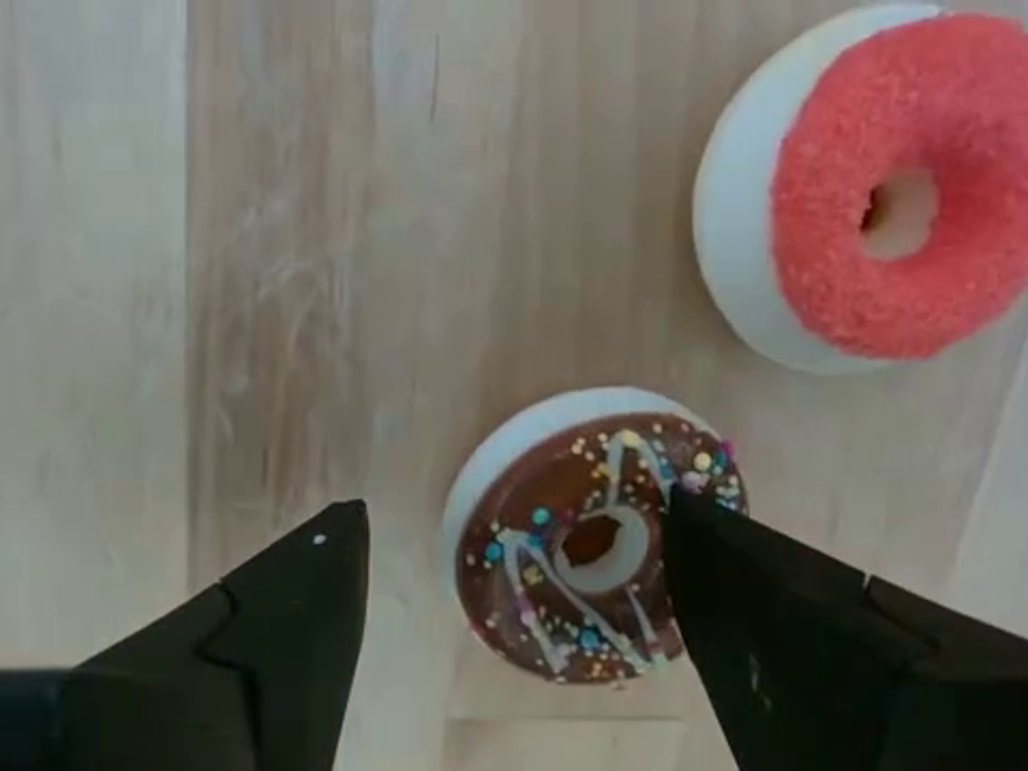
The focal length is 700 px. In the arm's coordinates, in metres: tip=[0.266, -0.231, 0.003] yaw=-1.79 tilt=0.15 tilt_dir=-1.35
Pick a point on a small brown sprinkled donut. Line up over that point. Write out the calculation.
Small brown sprinkled donut: pixel (581, 562)
Spot straight below the gripper: (510, 513)
Offset right in the image ~ 0.011 m
Offset up in the image ~ -0.010 m
Image right, in the arm's axes = (cos(yaw), sin(yaw)) = (cos(-1.79), sin(-1.79)) = (-0.217, -0.976)
Image up, in the arm's axes = (-sin(yaw), cos(yaw)) = (0.976, -0.217)
Move = offset right * image right + offset up * image up = 0.011 * (-0.217, -0.976) + (-0.010) * (0.976, -0.217) = (-0.012, -0.009) m
Goal = tip + move = (0.266, -0.231) + (-0.012, -0.009) = (0.254, -0.240) m
Length of the move = sqrt((-0.012)**2 + (-0.009)**2) = 0.015 m
Lined up to begin with (within 0.02 m)? 0.015 < 0.02, so yes
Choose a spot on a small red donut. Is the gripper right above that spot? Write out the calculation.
Small red donut: pixel (889, 183)
Spot straight below the gripper: (510, 513)
Offset right in the image ~ 0.058 m
Offset up in the image ~ 0.050 m
Image right, in the arm's axes = (cos(yaw), sin(yaw)) = (cos(-1.79), sin(-1.79)) = (-0.217, -0.976)
Image up, in the arm's axes = (-sin(yaw), cos(yaw)) = (0.976, -0.217)
Move = offset right * image right + offset up * image up = 0.058 * (-0.217, -0.976) + 0.050 * (0.976, -0.217) = (0.036, -0.067) m
Goal = tip + move = (0.266, -0.231) + (0.036, -0.067) = (0.302, -0.298) m
Length of the move = sqrt(0.036**2 + (-0.067)**2) = 0.076 m
Lined up (within 0.02 m)? 0.076 >= 0.02, so no
